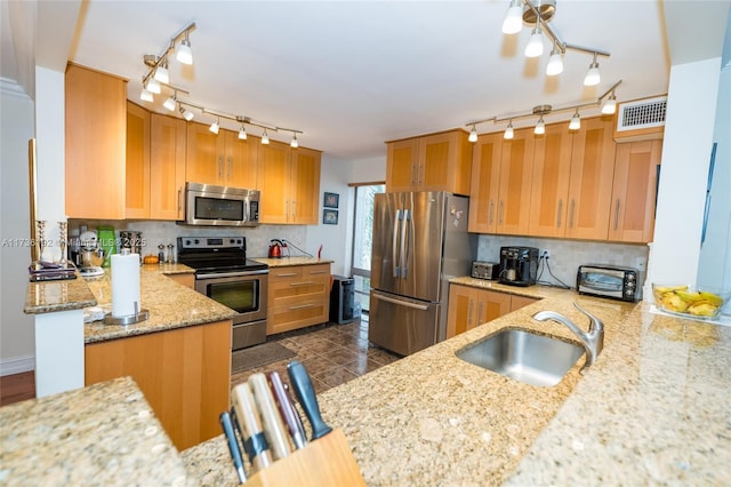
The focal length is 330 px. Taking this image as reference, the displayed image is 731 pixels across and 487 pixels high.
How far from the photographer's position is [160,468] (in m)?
0.51

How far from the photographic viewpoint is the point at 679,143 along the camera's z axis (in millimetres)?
1586

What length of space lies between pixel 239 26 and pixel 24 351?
132 inches

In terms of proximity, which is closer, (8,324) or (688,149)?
(688,149)

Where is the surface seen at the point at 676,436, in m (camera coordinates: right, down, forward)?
(0.54, 0.33, 0.58)

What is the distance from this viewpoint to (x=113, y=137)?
89.7 inches

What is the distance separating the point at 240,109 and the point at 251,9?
1.50 metres

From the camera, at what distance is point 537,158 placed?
298cm

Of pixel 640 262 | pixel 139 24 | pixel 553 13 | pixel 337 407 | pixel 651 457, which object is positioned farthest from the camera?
pixel 640 262

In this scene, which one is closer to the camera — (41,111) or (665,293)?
(665,293)

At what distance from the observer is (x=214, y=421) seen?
5.64ft

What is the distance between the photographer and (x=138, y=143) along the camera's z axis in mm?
2971

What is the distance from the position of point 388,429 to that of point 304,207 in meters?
3.77

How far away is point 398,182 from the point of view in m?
3.69

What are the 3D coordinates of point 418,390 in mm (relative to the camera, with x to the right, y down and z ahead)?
(162, 449, 1024)

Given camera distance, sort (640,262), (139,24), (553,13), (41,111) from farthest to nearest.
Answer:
(640,262) → (41,111) → (139,24) → (553,13)

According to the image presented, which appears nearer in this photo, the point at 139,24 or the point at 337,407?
the point at 337,407

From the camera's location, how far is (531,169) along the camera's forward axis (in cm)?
303

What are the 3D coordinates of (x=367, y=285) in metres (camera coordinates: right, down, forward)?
(0.03, 0.65, 5.21)

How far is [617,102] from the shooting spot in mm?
2387

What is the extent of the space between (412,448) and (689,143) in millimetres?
1865

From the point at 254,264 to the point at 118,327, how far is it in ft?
7.23

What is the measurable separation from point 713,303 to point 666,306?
5.6 inches
